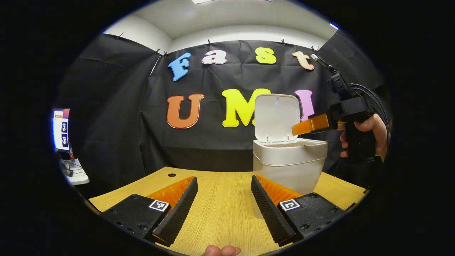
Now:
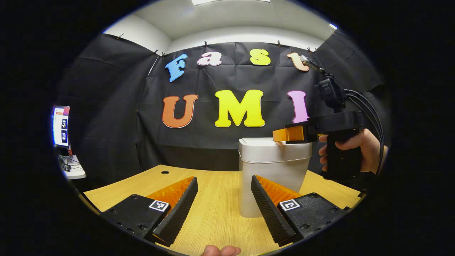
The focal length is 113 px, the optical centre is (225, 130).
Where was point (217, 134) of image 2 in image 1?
[225, 134]
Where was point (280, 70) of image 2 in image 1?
[286, 69]
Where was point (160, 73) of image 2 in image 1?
[162, 73]
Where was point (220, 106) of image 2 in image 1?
[228, 105]
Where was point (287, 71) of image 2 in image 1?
[292, 70]
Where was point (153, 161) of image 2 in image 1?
[158, 163]
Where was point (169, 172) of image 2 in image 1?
[176, 174]
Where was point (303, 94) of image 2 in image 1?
[309, 92]
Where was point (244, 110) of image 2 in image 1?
[252, 109]
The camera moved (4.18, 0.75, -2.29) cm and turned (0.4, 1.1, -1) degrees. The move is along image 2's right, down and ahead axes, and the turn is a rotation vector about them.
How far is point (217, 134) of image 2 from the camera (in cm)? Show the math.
Same point in image 1: (225, 134)
Lens distortion: small
Without the rotation = (225, 134) rotated by (-0.4, -1.1, 1) degrees = (223, 135)
Disparity in x = 223 - 217 = 6 px, too small to triangulate
Depth ≈ 82.4 cm
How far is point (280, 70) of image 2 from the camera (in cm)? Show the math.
Same point in image 1: (286, 69)
Lens distortion: too large to triangulate
Depth ≈ 80.5 cm
